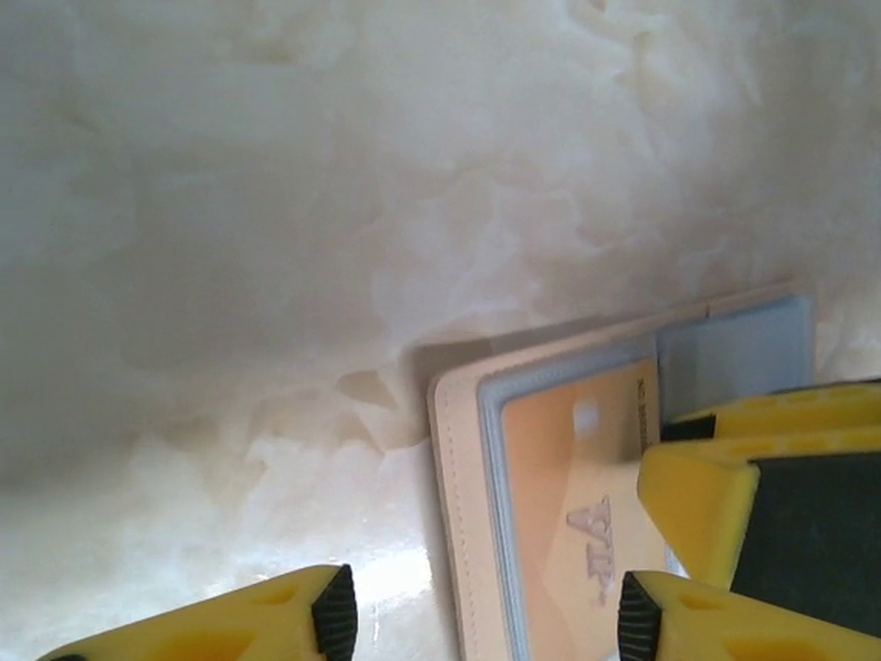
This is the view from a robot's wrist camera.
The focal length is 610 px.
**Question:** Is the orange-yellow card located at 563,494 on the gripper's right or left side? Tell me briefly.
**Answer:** Hmm, right.

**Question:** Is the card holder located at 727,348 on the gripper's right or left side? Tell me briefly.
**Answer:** Hmm, right.

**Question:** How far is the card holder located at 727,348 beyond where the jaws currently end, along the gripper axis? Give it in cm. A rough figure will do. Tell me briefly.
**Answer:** 11 cm in the pointing direction.

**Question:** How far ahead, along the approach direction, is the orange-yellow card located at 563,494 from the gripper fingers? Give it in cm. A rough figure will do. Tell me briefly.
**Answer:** Still 7 cm.

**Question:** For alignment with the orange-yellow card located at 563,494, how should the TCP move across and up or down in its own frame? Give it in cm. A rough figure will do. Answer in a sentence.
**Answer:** Move 2 cm right and 3 cm down.

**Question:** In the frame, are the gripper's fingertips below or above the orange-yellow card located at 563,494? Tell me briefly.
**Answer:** The gripper's fingertips appear below the orange-yellow card located at 563,494 in the frame.

